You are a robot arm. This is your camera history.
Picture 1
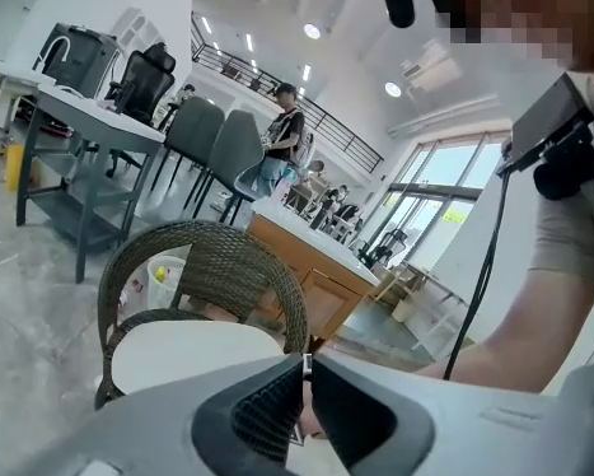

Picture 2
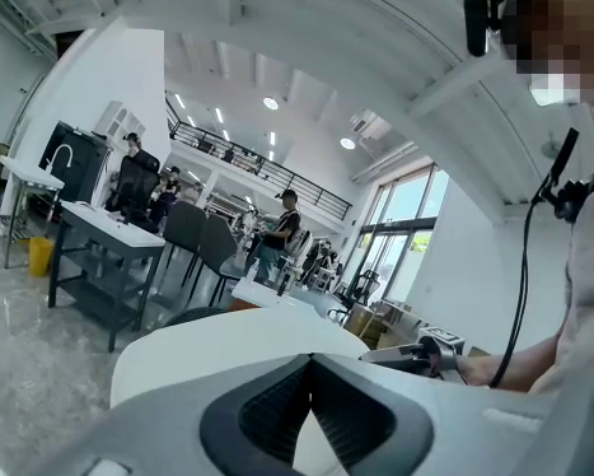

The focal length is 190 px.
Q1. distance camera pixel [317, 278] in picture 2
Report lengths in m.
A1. The camera sees pixel [317, 278] in picture 2 at a depth of 5.45 m.

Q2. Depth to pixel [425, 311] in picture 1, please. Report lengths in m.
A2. Along the camera's viewing axis, pixel [425, 311] in picture 1 is 2.03 m out.

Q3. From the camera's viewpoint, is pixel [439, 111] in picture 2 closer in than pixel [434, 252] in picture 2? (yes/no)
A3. Yes

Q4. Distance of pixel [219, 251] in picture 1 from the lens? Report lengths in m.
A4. The distance from the camera to pixel [219, 251] in picture 1 is 0.60 m.

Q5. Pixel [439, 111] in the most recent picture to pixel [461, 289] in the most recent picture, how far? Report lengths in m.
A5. Measured in 3D, the distance from pixel [439, 111] in the most recent picture to pixel [461, 289] in the most recent picture is 2.28 m.

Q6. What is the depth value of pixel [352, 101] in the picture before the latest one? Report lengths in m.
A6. Along the camera's viewing axis, pixel [352, 101] in the picture before the latest one is 5.51 m out.

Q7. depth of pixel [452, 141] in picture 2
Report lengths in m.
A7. The range from the camera to pixel [452, 141] in picture 2 is 1.57 m.

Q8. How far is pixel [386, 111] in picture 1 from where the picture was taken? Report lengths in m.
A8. The estimated depth of pixel [386, 111] in picture 1 from the camera is 5.49 m.

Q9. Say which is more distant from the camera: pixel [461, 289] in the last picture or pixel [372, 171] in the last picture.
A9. Of pixel [461, 289] in the last picture and pixel [372, 171] in the last picture, the one sitting further away is pixel [372, 171] in the last picture.

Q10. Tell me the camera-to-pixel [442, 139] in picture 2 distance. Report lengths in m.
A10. Looking through the camera, pixel [442, 139] in picture 2 is about 1.57 m away.

